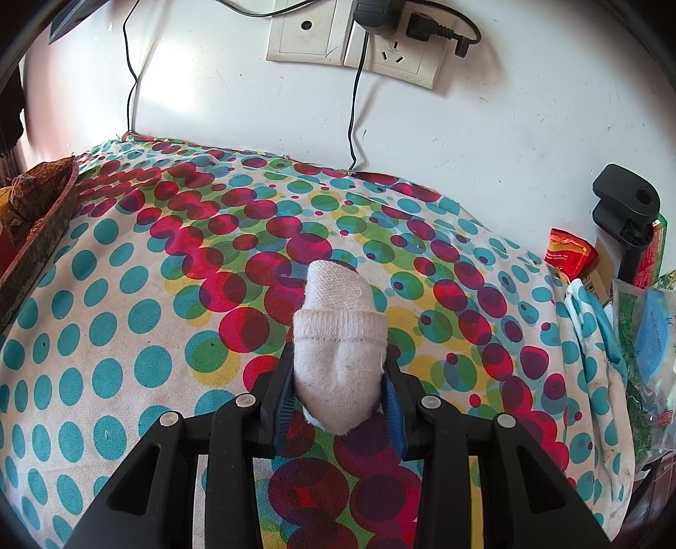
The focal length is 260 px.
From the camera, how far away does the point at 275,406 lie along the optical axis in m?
0.075

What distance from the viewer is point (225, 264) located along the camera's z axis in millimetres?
159

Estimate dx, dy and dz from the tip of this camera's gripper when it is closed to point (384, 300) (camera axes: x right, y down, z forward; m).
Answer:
(0.028, -0.028, 0.033)

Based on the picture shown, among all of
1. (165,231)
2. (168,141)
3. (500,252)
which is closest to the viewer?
(165,231)

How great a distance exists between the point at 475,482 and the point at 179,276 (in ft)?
0.703

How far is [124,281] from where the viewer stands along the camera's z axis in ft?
0.441

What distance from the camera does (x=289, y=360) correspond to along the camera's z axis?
3.91 inches

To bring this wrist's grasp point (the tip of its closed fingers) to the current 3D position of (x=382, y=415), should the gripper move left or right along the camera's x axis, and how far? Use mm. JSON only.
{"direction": "right", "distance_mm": 21}

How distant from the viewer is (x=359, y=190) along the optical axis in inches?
9.53

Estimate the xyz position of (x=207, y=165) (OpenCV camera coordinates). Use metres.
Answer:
(-0.142, -0.133, 0.237)

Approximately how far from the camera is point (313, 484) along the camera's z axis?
0.089 meters

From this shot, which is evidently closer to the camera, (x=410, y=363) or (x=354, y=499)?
(x=354, y=499)

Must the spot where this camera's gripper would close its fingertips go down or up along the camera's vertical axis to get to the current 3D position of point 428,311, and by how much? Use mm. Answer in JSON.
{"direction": "up", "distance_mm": 20}

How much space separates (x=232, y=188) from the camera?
0.218 meters

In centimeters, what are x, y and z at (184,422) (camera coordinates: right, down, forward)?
(-4.9, 4.4, 6.5)

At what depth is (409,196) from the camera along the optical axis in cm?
25.3

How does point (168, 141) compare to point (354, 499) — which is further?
point (168, 141)

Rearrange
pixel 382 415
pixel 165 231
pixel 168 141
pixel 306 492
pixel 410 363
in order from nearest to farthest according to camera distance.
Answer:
pixel 306 492 → pixel 382 415 → pixel 410 363 → pixel 165 231 → pixel 168 141

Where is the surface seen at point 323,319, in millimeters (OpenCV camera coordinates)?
(-5, 13, 102)

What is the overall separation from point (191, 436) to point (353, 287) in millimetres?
89

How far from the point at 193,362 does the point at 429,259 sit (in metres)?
0.178

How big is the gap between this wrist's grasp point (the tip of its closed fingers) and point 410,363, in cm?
4.1

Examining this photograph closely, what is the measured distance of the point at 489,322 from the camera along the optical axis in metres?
0.165

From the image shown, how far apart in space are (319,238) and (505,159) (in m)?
0.202

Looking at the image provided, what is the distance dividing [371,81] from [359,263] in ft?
0.584

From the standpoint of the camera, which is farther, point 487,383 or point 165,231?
point 165,231
